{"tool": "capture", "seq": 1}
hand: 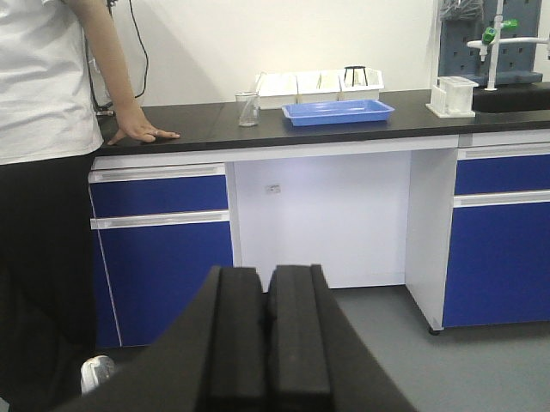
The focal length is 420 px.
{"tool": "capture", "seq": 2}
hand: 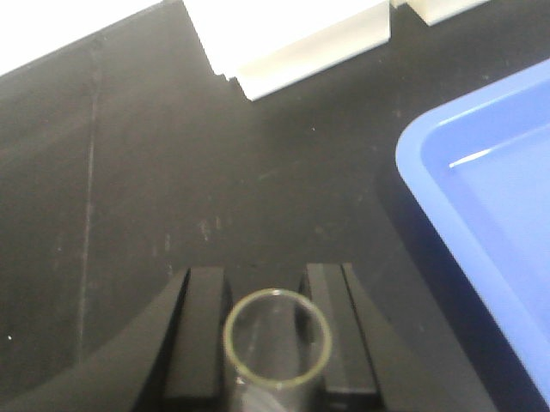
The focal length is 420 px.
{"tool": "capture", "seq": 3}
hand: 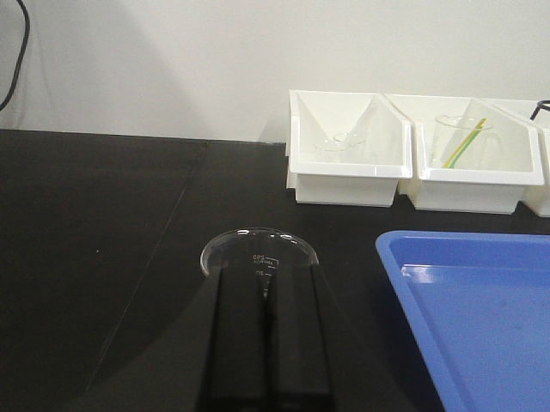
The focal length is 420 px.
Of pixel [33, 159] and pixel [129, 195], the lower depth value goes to pixel [129, 195].
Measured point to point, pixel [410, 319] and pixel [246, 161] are 0.44 m apart.
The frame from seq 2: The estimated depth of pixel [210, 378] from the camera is 0.08 m.
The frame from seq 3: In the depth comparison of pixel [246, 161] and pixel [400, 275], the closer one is pixel [400, 275].
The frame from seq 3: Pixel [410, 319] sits 0.32 m from the camera.
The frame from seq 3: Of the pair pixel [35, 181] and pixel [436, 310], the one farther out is pixel [35, 181].
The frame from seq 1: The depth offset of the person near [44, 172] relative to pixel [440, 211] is -0.35 m.
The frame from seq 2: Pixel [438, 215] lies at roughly 0.22 m from the camera.
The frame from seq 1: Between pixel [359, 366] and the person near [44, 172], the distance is 1.05 m.
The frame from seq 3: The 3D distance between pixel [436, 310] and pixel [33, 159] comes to 0.63 m.
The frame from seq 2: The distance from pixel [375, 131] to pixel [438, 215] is 0.10 m.
